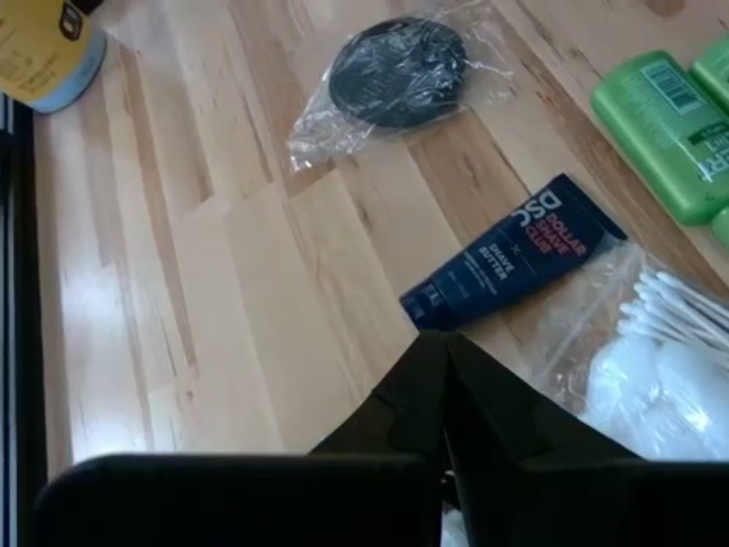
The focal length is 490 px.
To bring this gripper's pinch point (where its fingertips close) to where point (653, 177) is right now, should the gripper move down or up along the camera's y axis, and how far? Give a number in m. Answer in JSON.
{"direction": "up", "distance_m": 0.061}

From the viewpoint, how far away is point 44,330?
1.320ft

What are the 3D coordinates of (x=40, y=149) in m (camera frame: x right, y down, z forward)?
(-0.316, -0.121, 0.502)

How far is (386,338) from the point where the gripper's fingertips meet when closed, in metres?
0.148

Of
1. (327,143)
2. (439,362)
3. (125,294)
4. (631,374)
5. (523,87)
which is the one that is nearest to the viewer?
(439,362)

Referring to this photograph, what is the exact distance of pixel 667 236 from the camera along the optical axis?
206 millimetres

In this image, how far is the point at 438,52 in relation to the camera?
0.289 metres

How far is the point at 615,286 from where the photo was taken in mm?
207

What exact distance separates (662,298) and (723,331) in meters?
0.024

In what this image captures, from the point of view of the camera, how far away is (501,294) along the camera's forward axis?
0.714 feet

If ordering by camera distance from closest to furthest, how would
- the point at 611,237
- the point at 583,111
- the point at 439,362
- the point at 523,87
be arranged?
the point at 439,362 < the point at 611,237 < the point at 583,111 < the point at 523,87

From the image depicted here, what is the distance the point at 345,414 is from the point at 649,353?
145 millimetres

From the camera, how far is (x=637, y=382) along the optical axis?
17.9 centimetres

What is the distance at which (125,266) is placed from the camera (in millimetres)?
379

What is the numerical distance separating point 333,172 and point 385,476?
0.942 ft

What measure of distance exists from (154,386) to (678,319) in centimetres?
30.0

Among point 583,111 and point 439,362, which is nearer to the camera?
point 439,362

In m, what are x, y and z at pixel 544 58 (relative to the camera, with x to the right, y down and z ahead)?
(0.099, -0.118, 0.264)

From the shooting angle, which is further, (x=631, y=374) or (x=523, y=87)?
(x=523, y=87)

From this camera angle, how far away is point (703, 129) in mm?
189

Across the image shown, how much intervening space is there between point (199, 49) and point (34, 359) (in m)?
0.281

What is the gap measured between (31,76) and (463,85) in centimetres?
41.0

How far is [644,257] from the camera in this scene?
20.6cm

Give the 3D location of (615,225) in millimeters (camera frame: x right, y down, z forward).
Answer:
(114, -22, 215)

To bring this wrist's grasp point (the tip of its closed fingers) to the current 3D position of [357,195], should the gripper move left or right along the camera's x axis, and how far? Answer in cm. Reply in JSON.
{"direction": "left", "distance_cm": 2.1}

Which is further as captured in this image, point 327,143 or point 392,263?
point 327,143

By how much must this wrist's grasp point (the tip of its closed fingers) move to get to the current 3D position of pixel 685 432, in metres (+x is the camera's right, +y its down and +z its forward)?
(0.094, 0.035, 0.053)
